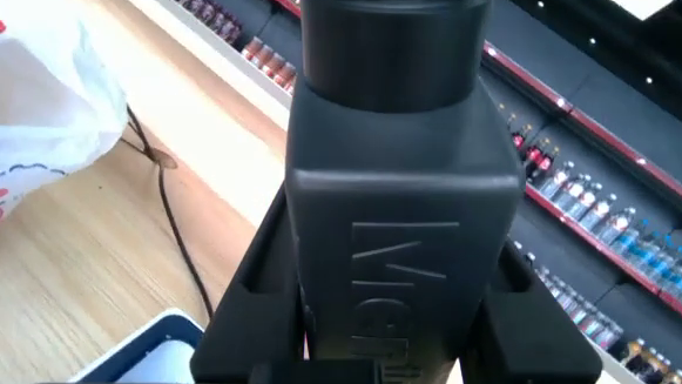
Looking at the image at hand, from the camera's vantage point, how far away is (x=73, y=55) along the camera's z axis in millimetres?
256

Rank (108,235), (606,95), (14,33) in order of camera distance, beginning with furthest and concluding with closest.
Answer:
(606,95) → (108,235) → (14,33)

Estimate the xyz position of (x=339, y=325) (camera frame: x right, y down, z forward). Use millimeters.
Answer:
(0, 27, 77)

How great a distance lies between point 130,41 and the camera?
571 millimetres

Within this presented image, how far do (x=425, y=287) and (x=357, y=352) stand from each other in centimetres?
2.6

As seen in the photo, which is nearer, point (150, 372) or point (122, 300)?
point (150, 372)

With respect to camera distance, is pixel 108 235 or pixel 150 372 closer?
pixel 150 372

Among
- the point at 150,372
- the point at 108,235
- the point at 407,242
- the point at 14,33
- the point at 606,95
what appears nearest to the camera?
the point at 407,242

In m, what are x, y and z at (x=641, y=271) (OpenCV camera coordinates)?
(1.237, 0.329, 1.550)

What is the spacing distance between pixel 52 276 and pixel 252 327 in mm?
283

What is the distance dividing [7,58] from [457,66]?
1.016 ft

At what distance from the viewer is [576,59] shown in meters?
1.82

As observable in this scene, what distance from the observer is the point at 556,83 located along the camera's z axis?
1.84 metres

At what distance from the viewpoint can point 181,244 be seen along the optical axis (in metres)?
0.40

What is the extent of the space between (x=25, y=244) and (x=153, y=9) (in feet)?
1.04

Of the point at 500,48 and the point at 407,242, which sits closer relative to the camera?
the point at 407,242

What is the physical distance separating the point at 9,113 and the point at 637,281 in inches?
84.92

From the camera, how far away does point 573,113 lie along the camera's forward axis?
1.71m

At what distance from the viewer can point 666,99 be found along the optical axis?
1.67 m

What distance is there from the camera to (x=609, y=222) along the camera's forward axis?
1598 mm

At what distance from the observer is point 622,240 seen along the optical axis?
158.5cm

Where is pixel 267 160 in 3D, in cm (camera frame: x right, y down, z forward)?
(-10.2, -4.3, 53.1)

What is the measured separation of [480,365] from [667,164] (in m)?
2.20
